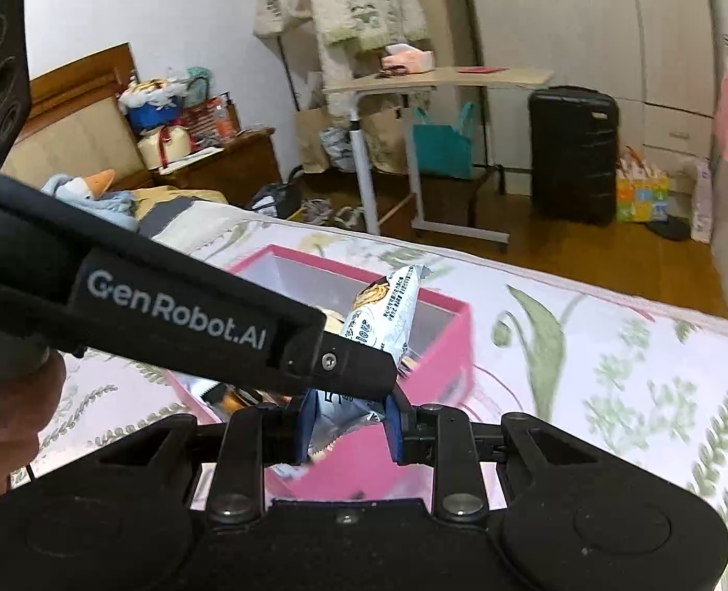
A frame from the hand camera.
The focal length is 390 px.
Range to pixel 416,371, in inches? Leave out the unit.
10.2
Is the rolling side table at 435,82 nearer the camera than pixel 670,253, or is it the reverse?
rolling side table at 435,82
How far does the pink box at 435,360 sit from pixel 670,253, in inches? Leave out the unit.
58.0
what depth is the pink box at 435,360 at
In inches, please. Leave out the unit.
10.8
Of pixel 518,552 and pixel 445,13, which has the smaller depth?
pixel 518,552
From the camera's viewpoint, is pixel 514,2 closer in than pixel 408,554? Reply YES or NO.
NO
